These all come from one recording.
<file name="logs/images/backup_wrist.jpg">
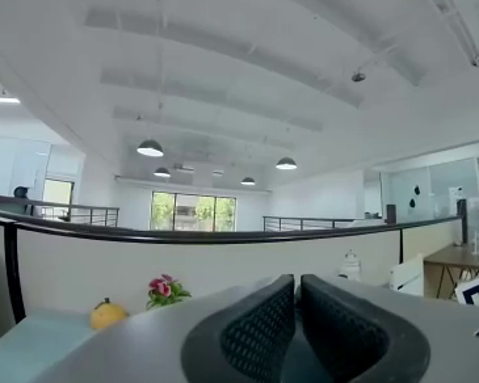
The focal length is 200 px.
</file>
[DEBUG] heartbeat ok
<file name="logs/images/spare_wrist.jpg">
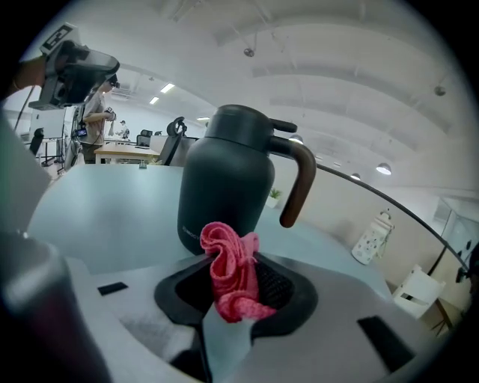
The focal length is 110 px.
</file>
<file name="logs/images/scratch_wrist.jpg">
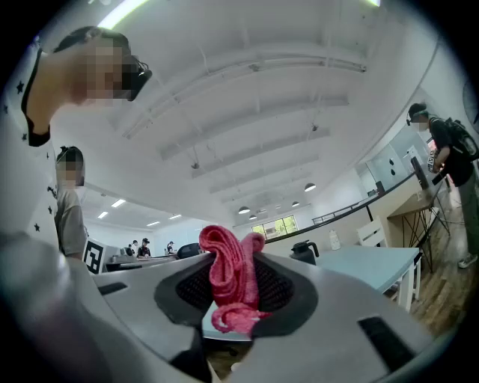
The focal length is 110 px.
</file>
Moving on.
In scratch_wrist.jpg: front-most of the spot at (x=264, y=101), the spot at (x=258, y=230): spot at (x=264, y=101)
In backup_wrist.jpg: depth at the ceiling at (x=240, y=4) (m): 2.02
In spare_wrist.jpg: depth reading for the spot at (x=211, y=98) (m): 2.39
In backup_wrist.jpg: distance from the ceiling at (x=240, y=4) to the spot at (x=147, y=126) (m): 4.11
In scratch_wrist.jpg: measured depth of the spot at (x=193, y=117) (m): 2.08
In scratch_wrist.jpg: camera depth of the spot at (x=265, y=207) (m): 6.65
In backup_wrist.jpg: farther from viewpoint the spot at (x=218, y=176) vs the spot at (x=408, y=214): spot at (x=218, y=176)
